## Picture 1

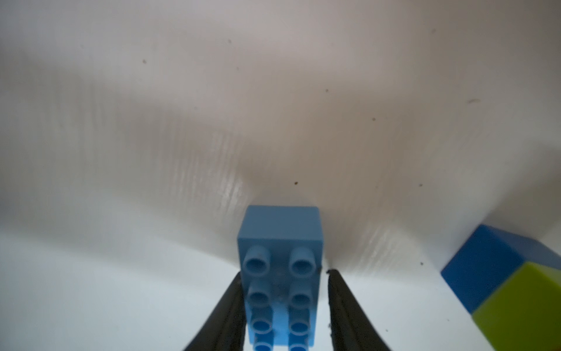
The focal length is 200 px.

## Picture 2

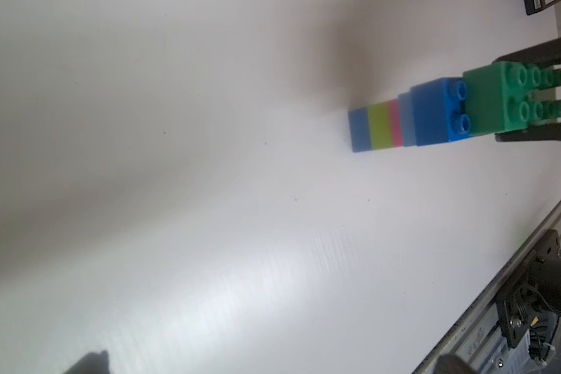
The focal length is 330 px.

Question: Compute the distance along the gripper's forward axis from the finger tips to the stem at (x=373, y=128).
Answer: approx. 173 mm

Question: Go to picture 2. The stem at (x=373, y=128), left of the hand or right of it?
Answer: right

